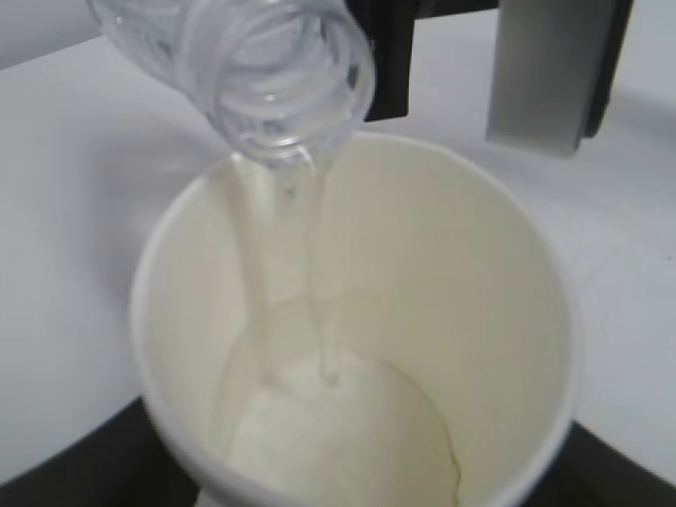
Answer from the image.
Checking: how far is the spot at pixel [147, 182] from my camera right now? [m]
It's roughly 0.28 metres from the lens.
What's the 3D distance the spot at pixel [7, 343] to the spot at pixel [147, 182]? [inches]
approx 4 inches
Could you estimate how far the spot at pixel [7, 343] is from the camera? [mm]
Somewhere near 208 millimetres.
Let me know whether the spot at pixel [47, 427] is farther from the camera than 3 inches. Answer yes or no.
Yes
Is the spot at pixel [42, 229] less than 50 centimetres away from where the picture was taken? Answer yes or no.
Yes
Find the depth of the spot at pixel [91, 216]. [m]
Roughly 0.26 metres.
